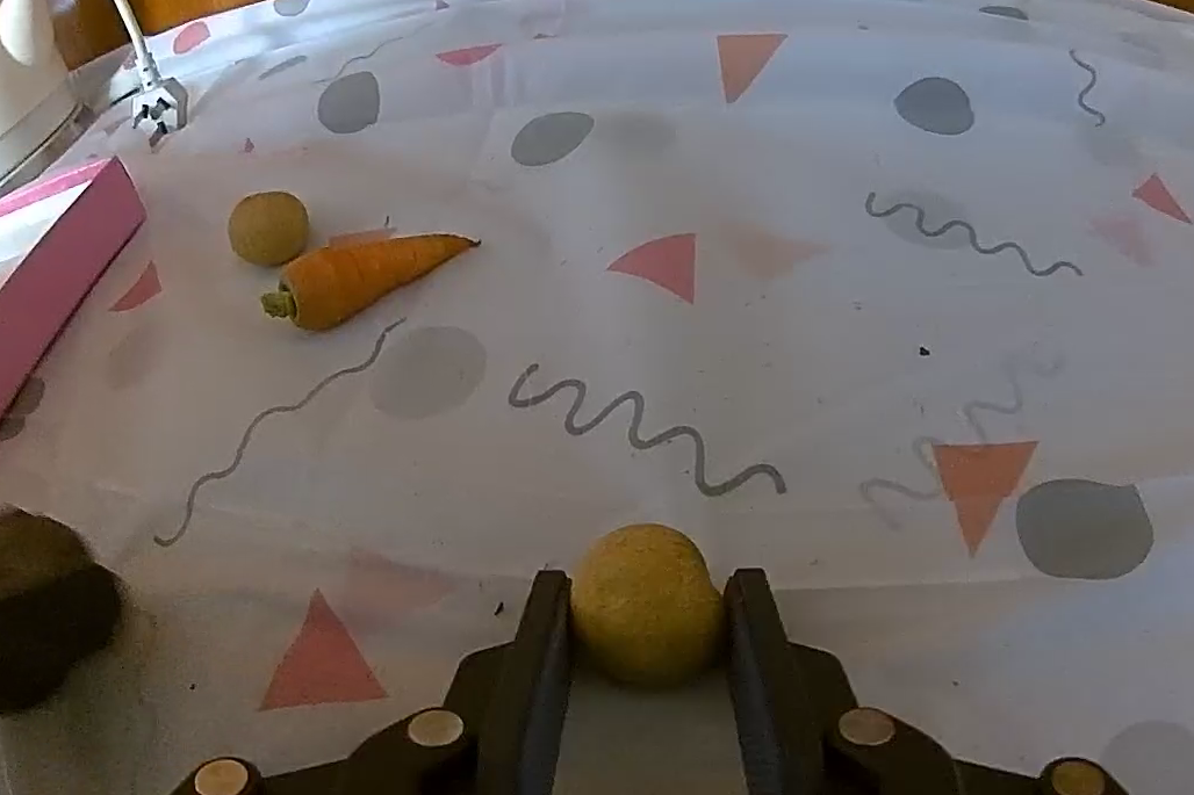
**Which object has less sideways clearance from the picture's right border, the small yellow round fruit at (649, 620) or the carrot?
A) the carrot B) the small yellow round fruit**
B) the small yellow round fruit

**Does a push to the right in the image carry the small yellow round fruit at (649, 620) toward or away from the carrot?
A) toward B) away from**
B) away from

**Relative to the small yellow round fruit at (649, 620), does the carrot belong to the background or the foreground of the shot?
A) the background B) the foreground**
A) the background

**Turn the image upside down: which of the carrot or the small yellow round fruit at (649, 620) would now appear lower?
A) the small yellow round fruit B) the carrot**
B) the carrot

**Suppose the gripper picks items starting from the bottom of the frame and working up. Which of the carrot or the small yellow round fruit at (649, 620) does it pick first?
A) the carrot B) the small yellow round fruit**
B) the small yellow round fruit

